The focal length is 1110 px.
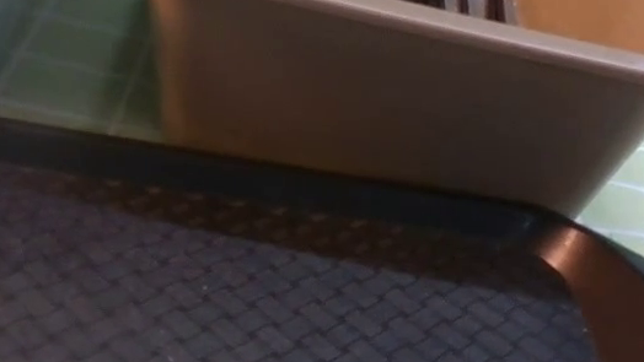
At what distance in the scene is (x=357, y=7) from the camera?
0.360 metres

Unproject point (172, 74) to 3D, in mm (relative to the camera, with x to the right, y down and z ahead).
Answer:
(-54, -38, 402)

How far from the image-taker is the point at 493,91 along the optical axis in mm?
386

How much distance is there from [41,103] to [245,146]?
0.293 ft

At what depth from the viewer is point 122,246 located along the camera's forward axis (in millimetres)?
376

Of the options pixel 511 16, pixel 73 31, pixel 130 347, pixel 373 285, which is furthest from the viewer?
pixel 511 16

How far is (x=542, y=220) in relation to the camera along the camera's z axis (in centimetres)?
41.9

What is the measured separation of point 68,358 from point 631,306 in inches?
7.41

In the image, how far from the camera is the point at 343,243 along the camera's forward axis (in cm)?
40.4

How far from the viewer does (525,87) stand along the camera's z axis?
0.384 m

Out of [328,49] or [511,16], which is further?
[511,16]

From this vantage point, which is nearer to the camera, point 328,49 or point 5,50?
point 328,49

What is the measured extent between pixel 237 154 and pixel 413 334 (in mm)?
104

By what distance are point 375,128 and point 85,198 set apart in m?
0.107

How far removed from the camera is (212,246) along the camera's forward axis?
0.386 meters

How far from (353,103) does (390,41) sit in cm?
3.3

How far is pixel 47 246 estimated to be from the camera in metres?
0.367

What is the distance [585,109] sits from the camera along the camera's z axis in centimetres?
39.0

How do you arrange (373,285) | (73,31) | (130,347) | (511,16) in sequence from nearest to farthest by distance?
1. (130,347)
2. (373,285)
3. (73,31)
4. (511,16)

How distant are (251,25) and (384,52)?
45 mm

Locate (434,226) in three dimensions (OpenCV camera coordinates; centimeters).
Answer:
(4.2, 1.7, 41.8)

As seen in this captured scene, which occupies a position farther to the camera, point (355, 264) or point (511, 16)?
point (511, 16)

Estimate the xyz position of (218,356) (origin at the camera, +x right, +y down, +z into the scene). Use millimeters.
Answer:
(-32, 54, 340)
